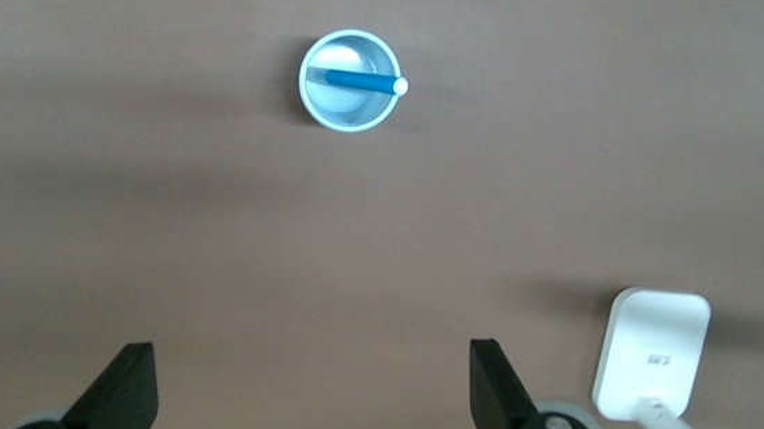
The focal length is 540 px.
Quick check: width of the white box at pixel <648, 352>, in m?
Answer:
Around 0.128 metres across.
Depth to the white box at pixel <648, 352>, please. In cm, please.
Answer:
Close to 64.4 centimetres.
